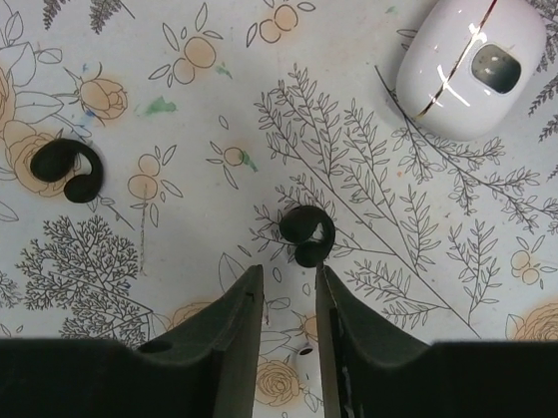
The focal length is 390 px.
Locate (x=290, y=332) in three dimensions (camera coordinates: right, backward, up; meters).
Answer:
(0.006, -0.187, -0.060)

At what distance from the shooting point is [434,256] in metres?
0.18

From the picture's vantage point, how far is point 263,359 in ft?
0.63

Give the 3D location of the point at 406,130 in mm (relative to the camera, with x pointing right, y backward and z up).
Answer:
(54, -165, 33)

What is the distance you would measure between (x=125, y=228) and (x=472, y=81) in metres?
0.15

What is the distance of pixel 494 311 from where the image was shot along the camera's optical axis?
18.4 centimetres

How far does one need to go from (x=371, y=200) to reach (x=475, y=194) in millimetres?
47

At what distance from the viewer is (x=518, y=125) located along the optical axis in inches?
6.47

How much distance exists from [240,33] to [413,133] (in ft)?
0.27

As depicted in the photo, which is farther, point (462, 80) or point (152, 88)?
point (152, 88)

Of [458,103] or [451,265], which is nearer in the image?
[458,103]

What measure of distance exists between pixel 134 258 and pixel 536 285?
0.19 meters

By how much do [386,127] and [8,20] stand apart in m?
0.16

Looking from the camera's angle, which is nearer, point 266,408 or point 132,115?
point 132,115

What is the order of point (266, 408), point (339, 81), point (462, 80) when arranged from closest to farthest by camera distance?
point (462, 80), point (339, 81), point (266, 408)

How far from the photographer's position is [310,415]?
198mm

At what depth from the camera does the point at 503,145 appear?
0.17m

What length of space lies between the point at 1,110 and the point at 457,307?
22.0cm

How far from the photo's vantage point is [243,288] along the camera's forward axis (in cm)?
11.5

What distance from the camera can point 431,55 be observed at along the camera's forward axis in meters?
0.14

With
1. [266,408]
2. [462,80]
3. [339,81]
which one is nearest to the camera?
[462,80]

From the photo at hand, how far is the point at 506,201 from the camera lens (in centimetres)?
17.2

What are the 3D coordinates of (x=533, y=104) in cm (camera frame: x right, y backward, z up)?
(10.8, -16.3, 4.4)
